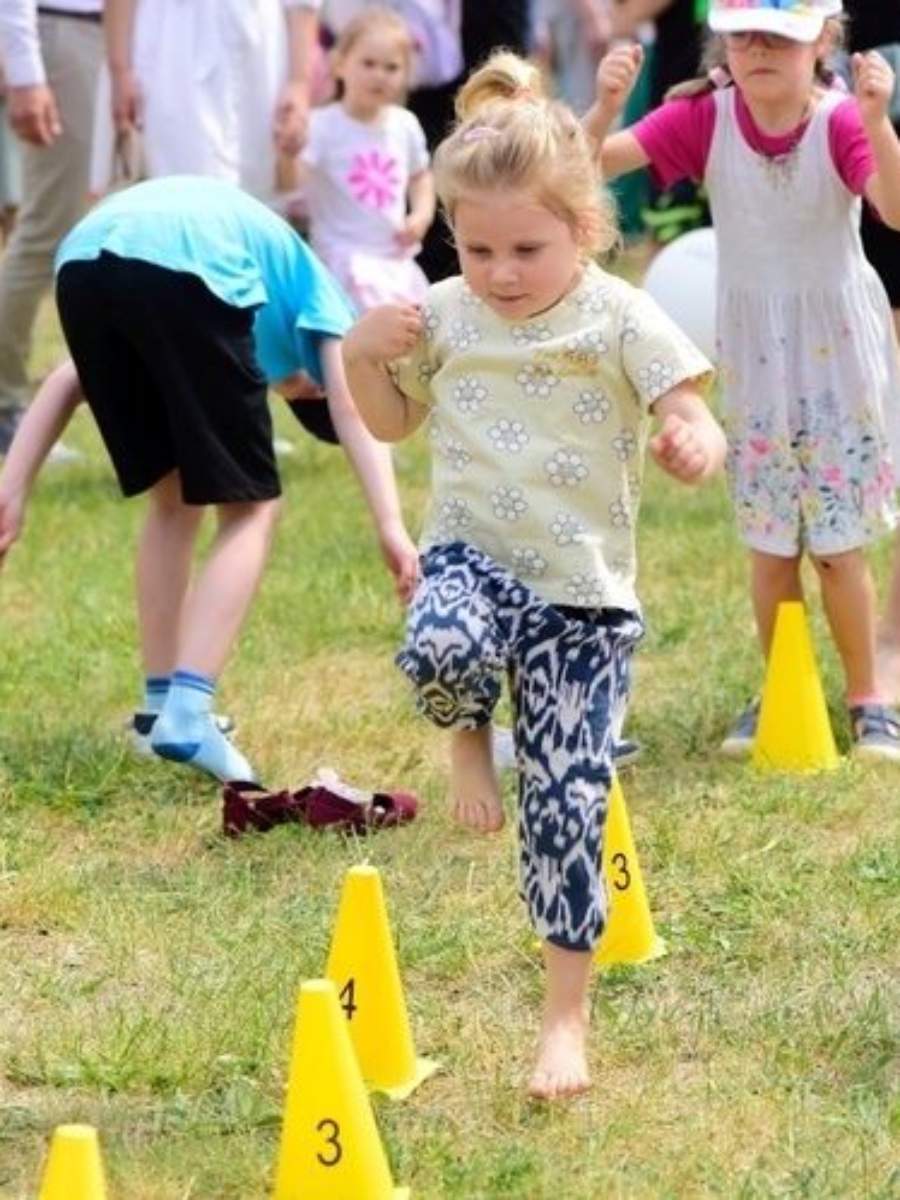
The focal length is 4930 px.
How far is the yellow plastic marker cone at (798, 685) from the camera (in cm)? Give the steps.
Opposite edges: (781, 602), (822, 771)
True size ≈ 37.9 cm
Size in pixels = √((822 − 781)² + (771 − 602)²) = 174 px
Distance from the camera = focal length × true size ÷ size in pixels = 4930 × 37.9 ÷ 174 = 1073.8 cm
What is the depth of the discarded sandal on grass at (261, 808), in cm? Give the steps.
Opposite edges: (221, 811), (301, 811)
True size ≈ 15.7 cm
Size in pixels = 301 − 221 = 80 px
Distance from the camera = focal length × true size ÷ size in pixels = 4930 × 15.7 ÷ 80 = 967.5 cm
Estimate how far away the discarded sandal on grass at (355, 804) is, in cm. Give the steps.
Opposite edges: (296, 789), (405, 824)
True size ≈ 22.6 cm
Size in pixels = √((405 − 296)² + (824 − 789)²) = 114 px
Distance from the camera = focal length × true size ÷ size in pixels = 4930 × 22.6 ÷ 114 = 977.4 cm
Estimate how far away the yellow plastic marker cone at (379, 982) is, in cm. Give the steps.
Opposite edges: (346, 872), (413, 1091)
True size ≈ 34.2 cm
Size in pixels = √((413 − 346)² + (1091 − 872)²) = 229 px
Distance from the camera = focal length × true size ÷ size in pixels = 4930 × 34.2 ÷ 229 = 736.3 cm
